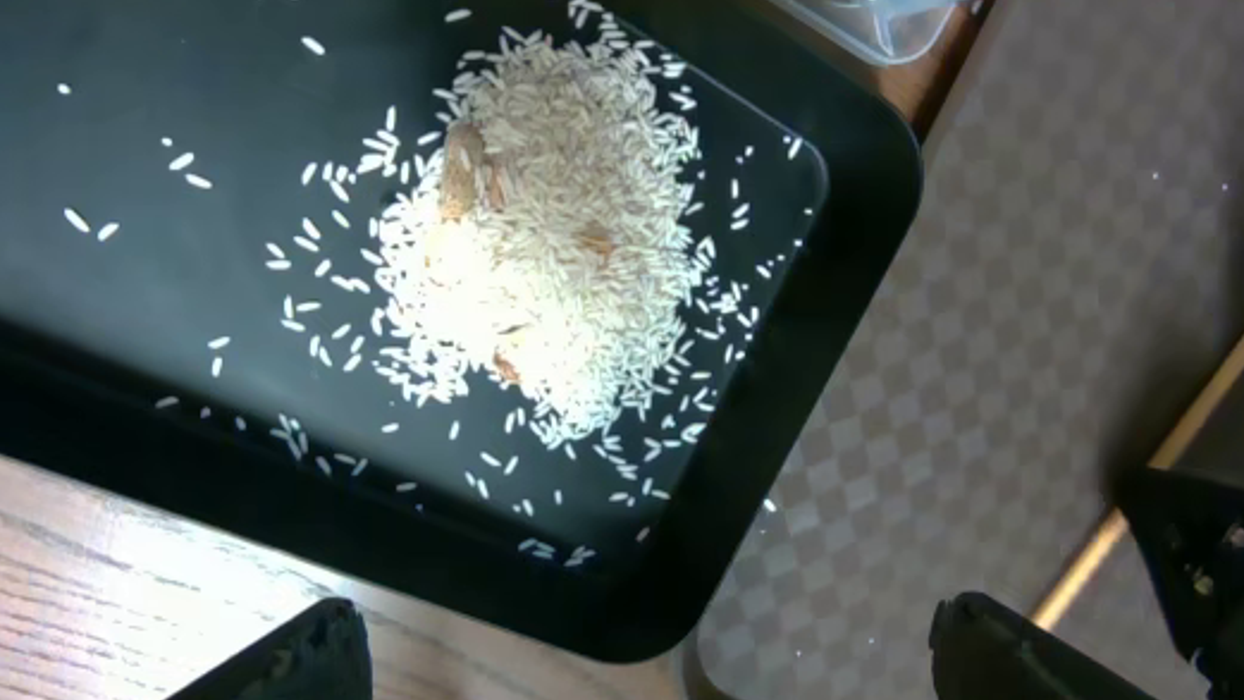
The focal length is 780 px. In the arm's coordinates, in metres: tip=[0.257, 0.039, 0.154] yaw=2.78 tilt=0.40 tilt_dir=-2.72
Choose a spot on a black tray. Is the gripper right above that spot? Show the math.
Black tray: pixel (37, 347)
Where the gripper would land: (498, 380)
Offset right in the picture ≈ -0.126 m
Offset up in the picture ≈ 0.014 m
Picture right, in the arm's axes = (cos(yaw), sin(yaw)) = (cos(2.78), sin(2.78)) = (-0.935, 0.354)
Picture up, in the arm's axes = (-sin(yaw), cos(yaw)) = (-0.354, -0.935)
Move = offset right * picture right + offset up * picture up = -0.126 * (-0.935, 0.354) + 0.014 * (-0.354, -0.935) = (0.113, -0.058) m
Target = tip + move = (0.257, 0.039) + (0.113, -0.058) = (0.370, -0.019) m
Length of the move = sqrt(0.113^2 + (-0.058)^2) = 0.127 m
Lined up (within 0.02 m)? 0.127 >= 0.02, so no
